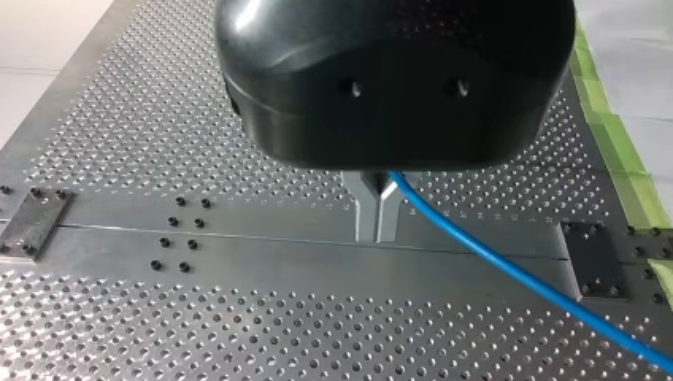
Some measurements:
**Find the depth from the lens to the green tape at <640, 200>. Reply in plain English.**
Relative to the camera, the green tape at <640, 200> sits at a depth of 59.4 cm.

